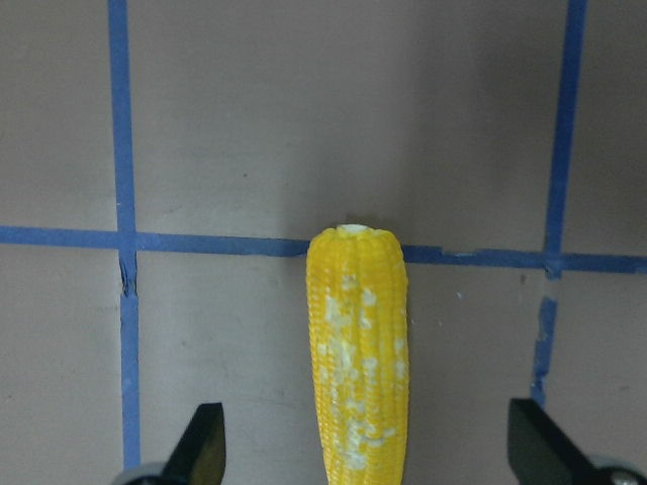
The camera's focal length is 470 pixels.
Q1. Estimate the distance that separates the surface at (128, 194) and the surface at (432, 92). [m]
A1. 0.171m.

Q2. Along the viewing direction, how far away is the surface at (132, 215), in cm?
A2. 25.7cm.

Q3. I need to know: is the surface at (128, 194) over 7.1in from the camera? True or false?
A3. True.

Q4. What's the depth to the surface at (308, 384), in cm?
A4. 27.4cm.

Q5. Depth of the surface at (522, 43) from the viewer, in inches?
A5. 9.5in.

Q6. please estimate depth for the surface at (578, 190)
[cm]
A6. 25.5cm.

